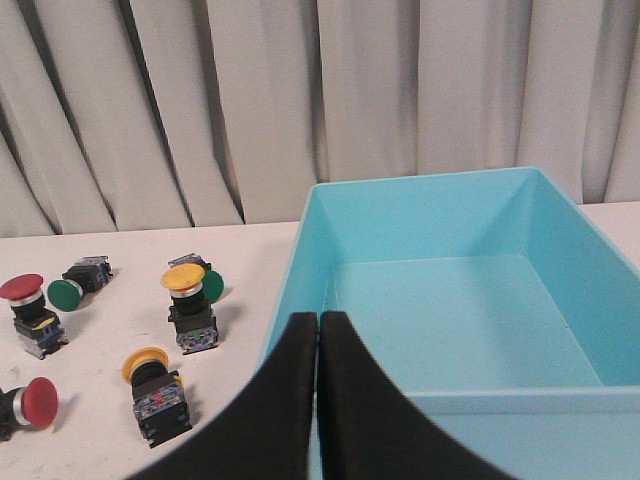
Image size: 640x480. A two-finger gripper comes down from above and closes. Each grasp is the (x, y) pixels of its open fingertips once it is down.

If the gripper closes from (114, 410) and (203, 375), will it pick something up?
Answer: Yes

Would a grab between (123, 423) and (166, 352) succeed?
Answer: No

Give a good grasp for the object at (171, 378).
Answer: [[124, 417], [196, 383]]

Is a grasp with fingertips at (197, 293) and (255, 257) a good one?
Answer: No

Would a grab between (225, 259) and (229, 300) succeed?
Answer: No

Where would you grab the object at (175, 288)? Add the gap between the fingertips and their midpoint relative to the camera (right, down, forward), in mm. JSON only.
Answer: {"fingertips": [[157, 312], [221, 292]], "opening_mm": 59, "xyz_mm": [-118, 68, 458]}

